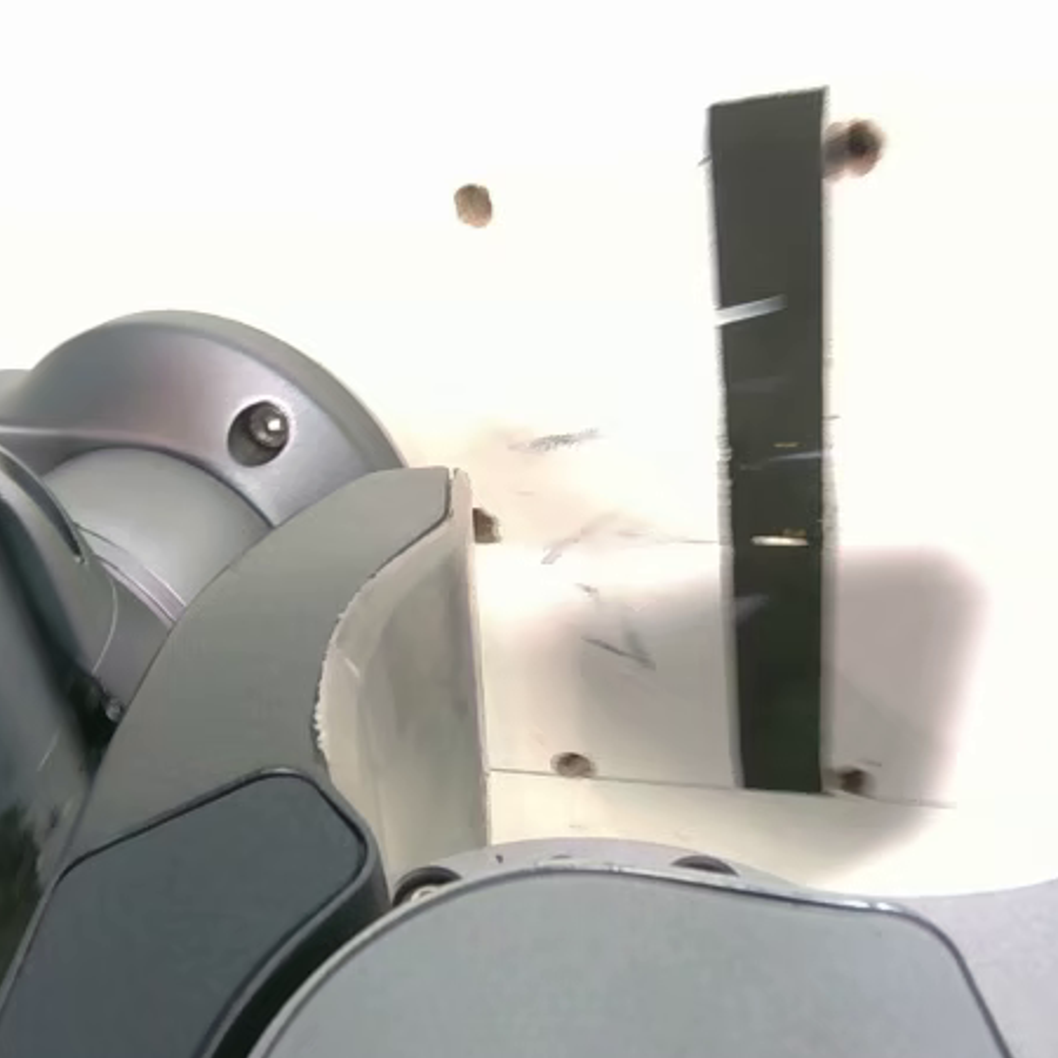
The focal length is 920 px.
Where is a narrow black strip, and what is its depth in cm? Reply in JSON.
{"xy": [769, 445], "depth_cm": 17.9}
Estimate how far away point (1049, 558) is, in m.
0.175
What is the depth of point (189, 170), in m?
0.182
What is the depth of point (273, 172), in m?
0.178
